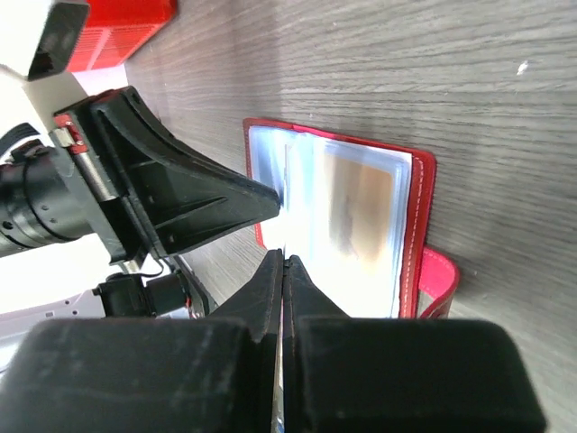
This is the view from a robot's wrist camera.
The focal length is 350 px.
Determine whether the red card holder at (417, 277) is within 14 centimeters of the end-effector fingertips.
yes
